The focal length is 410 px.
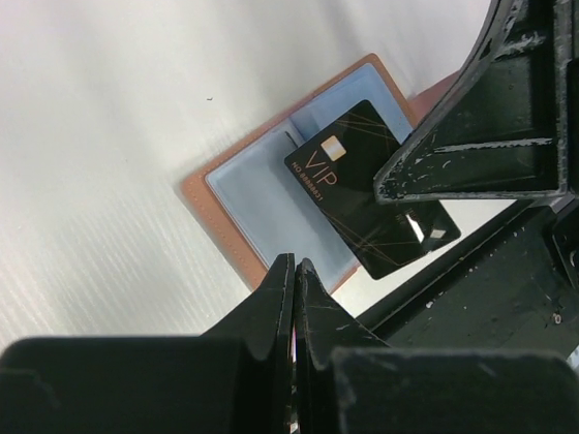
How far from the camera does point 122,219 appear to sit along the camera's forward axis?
0.661 feet

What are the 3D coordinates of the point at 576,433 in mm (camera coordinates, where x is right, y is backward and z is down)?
(21, -29, 16)

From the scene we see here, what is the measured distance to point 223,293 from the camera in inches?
8.67

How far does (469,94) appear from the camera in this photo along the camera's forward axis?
6.68 inches

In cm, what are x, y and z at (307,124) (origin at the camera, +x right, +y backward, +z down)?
(1.1, -23.9, -5.5)

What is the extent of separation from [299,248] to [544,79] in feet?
0.46

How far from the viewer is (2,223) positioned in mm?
181

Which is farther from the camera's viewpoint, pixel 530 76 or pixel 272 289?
pixel 530 76

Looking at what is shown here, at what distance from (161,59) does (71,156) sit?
0.226 feet

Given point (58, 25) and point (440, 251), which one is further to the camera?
point (440, 251)

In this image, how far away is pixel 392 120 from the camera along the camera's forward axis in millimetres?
263

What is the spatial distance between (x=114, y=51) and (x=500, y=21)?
0.18 meters

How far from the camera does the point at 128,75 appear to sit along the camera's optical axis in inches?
8.13

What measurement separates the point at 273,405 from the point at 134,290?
16.7 cm

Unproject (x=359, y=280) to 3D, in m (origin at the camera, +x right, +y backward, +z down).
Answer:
(0.044, -0.256, 0.040)

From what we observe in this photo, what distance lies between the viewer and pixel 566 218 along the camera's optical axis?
328mm

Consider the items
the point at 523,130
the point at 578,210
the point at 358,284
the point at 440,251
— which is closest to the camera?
the point at 523,130

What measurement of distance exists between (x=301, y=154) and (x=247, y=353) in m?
0.17

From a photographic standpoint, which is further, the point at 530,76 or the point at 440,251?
the point at 440,251

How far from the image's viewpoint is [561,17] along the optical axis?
0.455 feet

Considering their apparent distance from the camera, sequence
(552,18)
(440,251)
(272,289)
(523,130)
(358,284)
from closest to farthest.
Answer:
1. (272,289)
2. (552,18)
3. (523,130)
4. (358,284)
5. (440,251)

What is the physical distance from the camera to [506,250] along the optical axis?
0.31m

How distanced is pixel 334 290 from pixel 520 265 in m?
0.17
